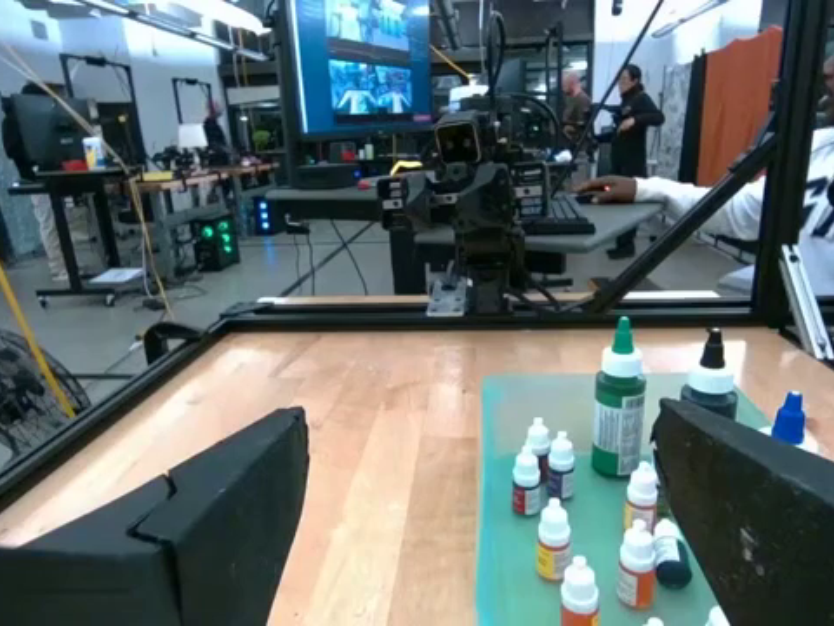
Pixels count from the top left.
the white cap at <537, 442> left-right offset from the fingertips = Right: 6.9 cm.
the small bottle at <553, 531> L-R distance from jaws = Right: 6.2 cm.
the white cap at <537, 442> vertical misalignment, end effector frame = Down: 16.2 cm.
wrist cam up-down from the gripper's centerline to the small bottle at <553, 531> = Down: 16.6 cm.
TCP to the small bottle at <553, 531> along tool axis = 16.2 cm.
gripper advance to level with the white cap at <537, 442> = 24.9 cm.
